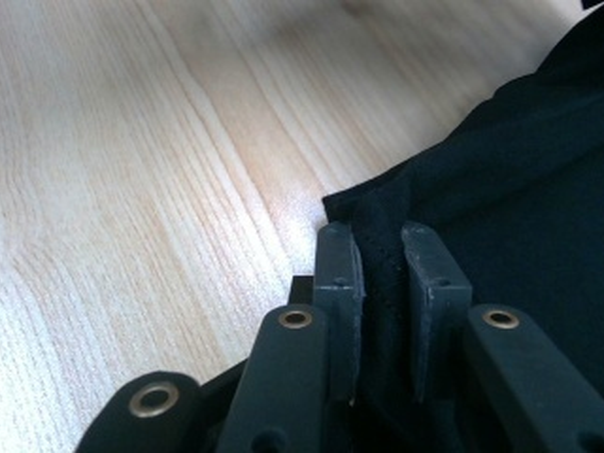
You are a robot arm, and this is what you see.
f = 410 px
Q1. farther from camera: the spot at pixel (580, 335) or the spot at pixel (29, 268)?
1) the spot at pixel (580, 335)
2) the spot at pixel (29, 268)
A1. 2

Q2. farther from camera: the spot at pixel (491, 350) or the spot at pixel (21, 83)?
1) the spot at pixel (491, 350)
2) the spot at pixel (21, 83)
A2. 2

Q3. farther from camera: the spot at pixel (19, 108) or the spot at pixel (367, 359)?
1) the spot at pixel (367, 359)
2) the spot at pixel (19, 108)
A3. 2

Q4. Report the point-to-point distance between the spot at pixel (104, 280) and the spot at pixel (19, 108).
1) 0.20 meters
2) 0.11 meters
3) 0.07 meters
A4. 3

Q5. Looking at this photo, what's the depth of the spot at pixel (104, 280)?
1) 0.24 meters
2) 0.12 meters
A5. 2

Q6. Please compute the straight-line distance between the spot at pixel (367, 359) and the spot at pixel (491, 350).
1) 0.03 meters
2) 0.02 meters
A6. 1

